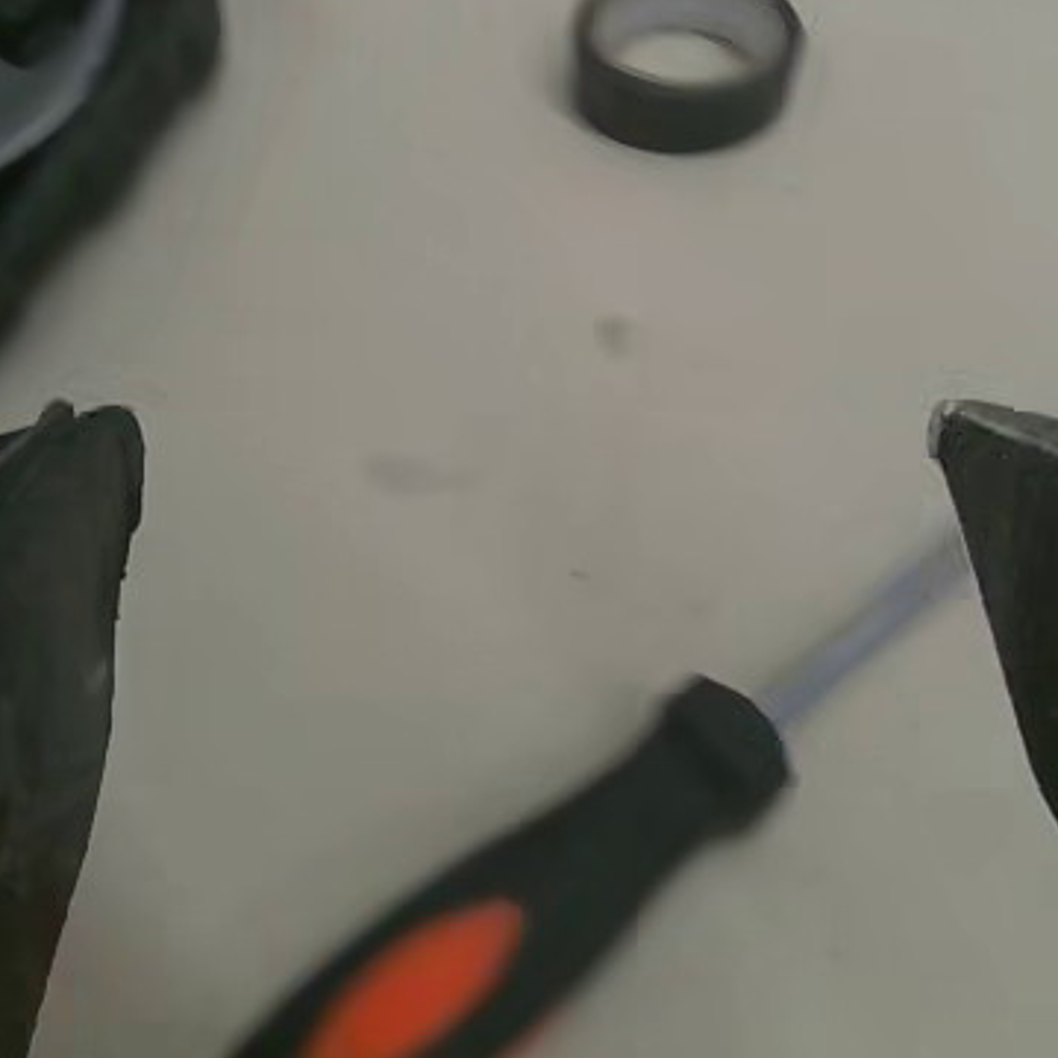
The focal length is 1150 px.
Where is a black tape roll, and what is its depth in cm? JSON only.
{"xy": [721, 4], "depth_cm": 28.7}
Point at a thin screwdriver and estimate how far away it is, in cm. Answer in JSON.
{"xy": [465, 968], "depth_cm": 15.5}
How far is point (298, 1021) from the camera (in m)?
0.159
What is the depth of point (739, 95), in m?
0.260
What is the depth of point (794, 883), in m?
0.165
